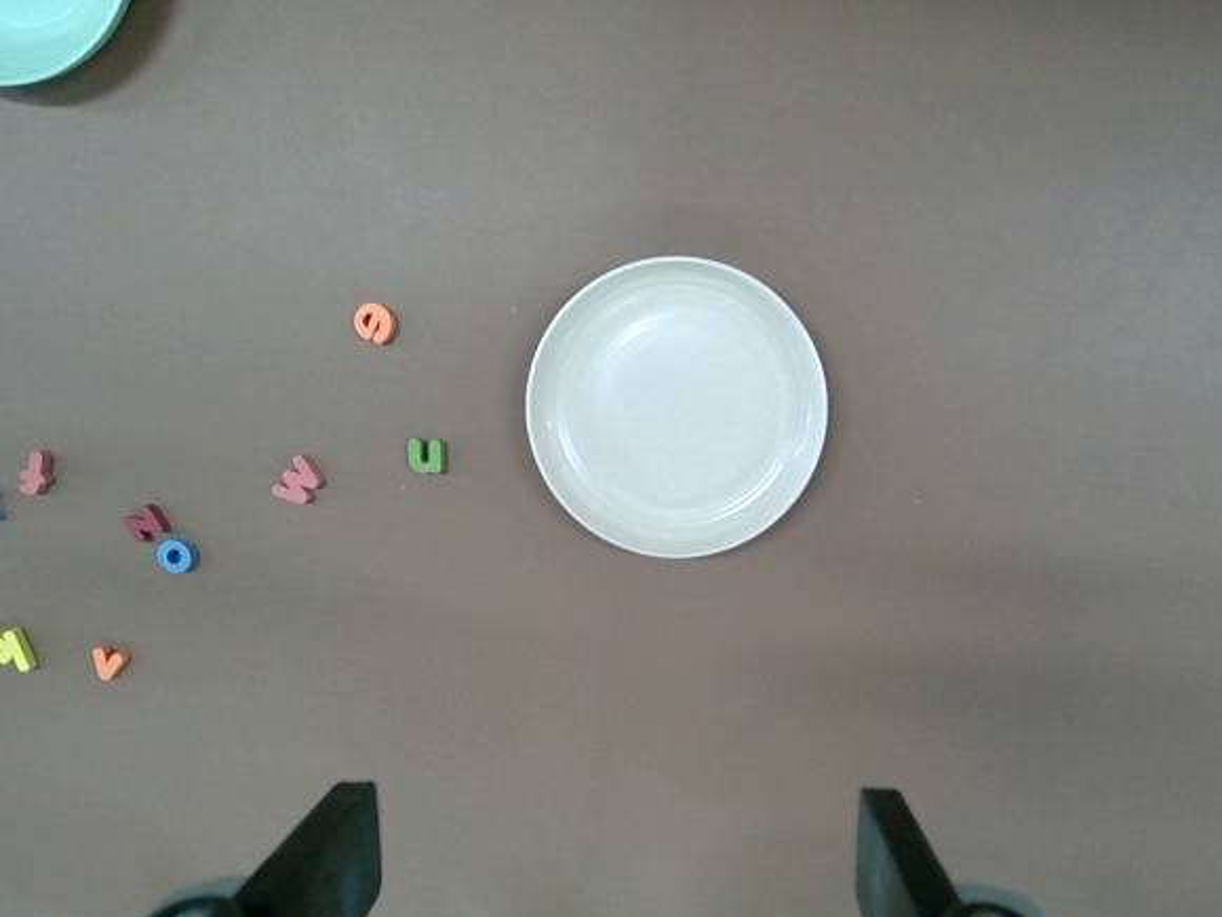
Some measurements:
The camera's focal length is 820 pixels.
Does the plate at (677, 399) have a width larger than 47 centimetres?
No
